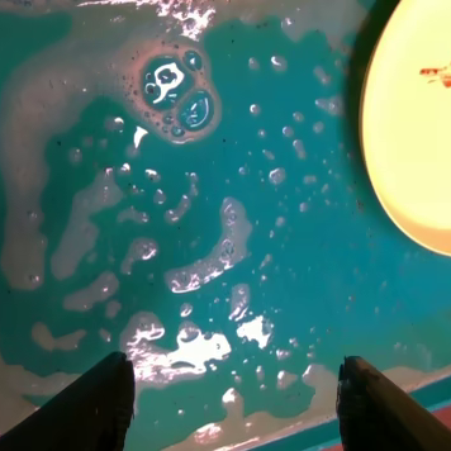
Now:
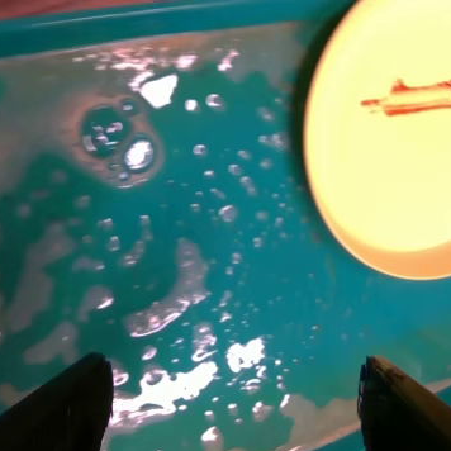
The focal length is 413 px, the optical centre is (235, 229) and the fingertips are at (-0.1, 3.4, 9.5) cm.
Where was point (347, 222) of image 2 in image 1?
[394, 193]
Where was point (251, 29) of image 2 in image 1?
out of view
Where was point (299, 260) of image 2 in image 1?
[341, 228]
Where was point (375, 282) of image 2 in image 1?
[413, 256]
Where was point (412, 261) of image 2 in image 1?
out of view
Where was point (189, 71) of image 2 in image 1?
[251, 25]
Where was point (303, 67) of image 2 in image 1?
[363, 30]
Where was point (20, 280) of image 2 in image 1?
[66, 226]
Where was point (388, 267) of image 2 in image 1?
[429, 243]
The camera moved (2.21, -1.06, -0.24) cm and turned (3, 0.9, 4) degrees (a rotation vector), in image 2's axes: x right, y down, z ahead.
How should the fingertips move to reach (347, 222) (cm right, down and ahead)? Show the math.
Match in image 1: (394, 193)
Lens distortion: small
With the camera's turn undone = (394, 193) rotated by (-3, -0.9, -4) degrees = (384, 204)
Shift in x = 384 - 347 = 37 px
Pixels from centre = 384 - 235 = 149 px
Depth = (focal length * move right - pixels from centre * move ahead) / shift = (413 * 2.21 - 149 * (-0.24)) / 37 = (912.73 - (-35.76)) / 37 = 948.49 / 37 = 25.6 cm
Right of the camera = (x - centre x) * depth / focal length = (347 - 235) * 25.6 / 413 = 6.9 cm
Down from the camera = (y - centre y) * depth / focal length = (222 - 229) * 25.6 / 413 = -0.4 cm
From the fingertips = (right, down, depth) - fingertips = (6.9, -0.4, 25.6) - (-0.1, 3.4, 9.5) = (7.0, -3.8, 16.1) cm
Between the fingers? no
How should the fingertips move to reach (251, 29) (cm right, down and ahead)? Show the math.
Match in image 1: out of view, so can't triangulate
Depth by eye ≈ 22.3 cm
Right of the camera = (x - centre x) * depth / focal length = (251 - 235) * 22.3 / 413 = 0.9 cm
Down from the camera = (y - centre y) * depth / focal length = (29 - 229) * 22.3 / 413 = -10.8 cm
From the fingertips = (right, down, depth) - fingertips = (0.9, -10.8, 22.3) - (-0.1, 3.4, 9.5) = (1.0, -14.2, 12.8) cm
Between the fingers? no
